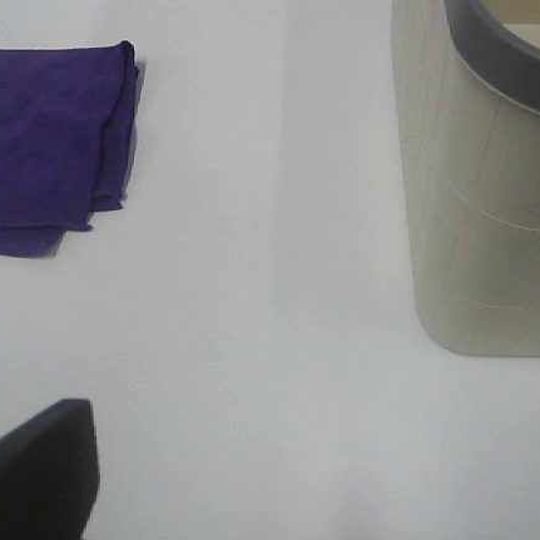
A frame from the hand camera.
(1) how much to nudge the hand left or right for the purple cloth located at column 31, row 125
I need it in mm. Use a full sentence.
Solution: To line the gripper up with the purple cloth located at column 31, row 125, it needs to move 199 mm to the left.
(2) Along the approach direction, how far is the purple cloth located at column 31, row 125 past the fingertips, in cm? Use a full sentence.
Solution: Along the tool axis, the purple cloth located at column 31, row 125 sits beyond the tool tip by 35.3 cm.
